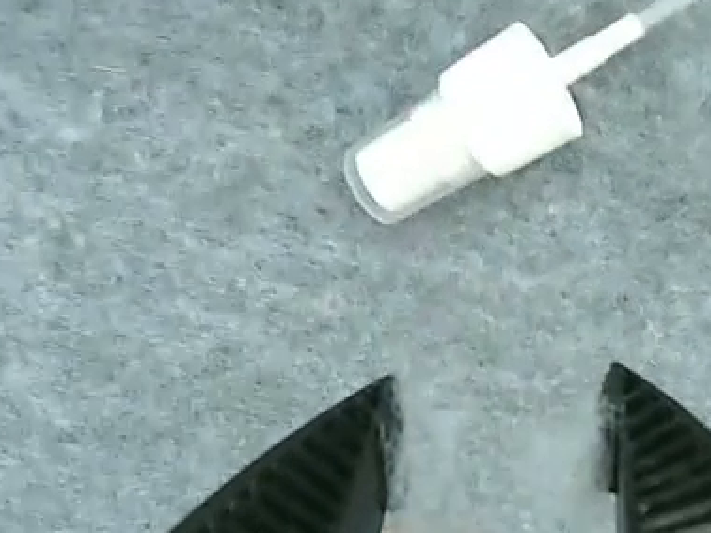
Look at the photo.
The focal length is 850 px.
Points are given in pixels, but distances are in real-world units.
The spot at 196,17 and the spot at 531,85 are 64mm apart.
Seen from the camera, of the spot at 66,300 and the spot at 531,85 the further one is the spot at 66,300.
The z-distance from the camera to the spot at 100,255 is 193mm.
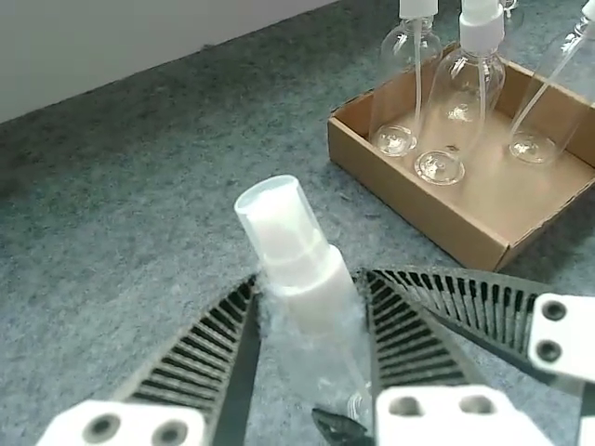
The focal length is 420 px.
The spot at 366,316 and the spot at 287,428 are 139mm apart.
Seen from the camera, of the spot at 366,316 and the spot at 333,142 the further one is the spot at 333,142.
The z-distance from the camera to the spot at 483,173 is 310mm.
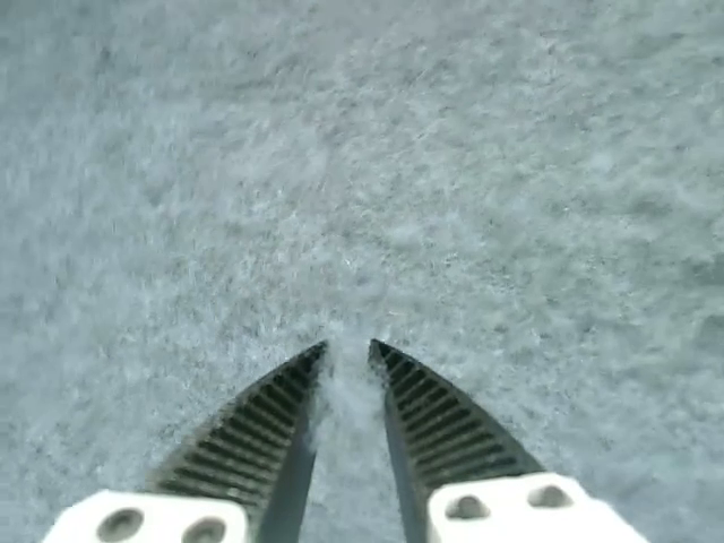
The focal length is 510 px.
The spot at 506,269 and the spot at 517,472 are 84mm apart.
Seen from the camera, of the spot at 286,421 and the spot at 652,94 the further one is the spot at 652,94.
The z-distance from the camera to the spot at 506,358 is 153mm.
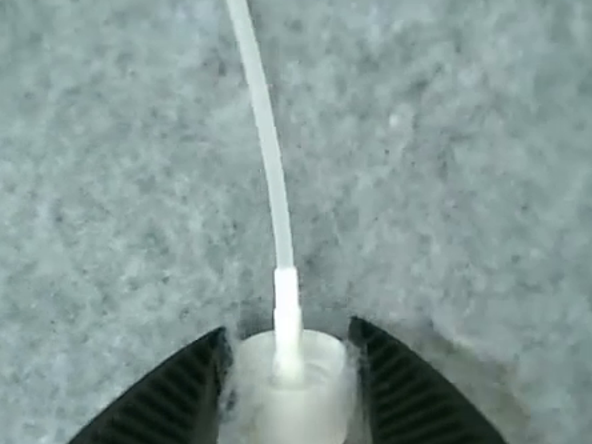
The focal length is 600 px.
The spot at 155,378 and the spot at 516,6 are 88mm apart.
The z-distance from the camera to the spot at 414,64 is 104mm.
